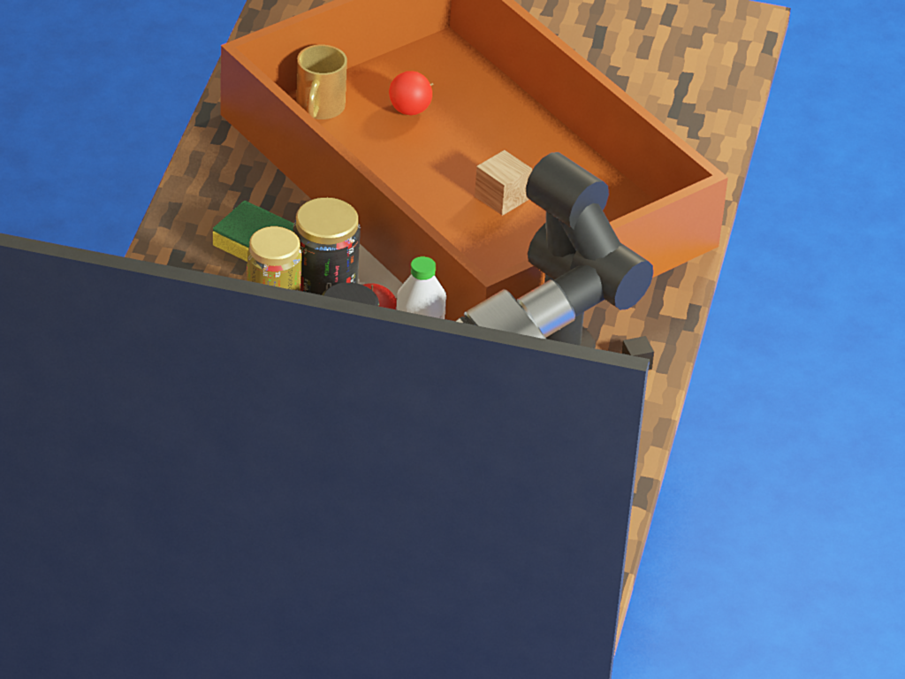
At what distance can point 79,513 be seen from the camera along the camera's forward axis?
4.062m

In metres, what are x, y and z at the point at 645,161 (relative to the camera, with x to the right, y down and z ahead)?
(0.261, -0.241, 4.748)

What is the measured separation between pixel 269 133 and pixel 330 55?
6.79 inches

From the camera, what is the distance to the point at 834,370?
5470mm

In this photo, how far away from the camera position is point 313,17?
484.4 cm

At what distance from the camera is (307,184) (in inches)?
186.24

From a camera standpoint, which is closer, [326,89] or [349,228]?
[349,228]

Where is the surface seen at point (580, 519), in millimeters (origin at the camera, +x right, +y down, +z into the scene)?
(141, 199, 3881)

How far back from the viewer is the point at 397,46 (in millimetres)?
4989

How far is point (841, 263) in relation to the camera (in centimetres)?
566.3

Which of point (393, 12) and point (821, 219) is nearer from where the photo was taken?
point (393, 12)

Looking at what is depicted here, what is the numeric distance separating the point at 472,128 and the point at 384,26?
0.691ft

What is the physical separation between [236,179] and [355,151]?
0.173 m

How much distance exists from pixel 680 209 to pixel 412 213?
357 mm

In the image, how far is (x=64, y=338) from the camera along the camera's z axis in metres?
3.884

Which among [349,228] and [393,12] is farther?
[393,12]

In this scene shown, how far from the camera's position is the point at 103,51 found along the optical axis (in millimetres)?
5980
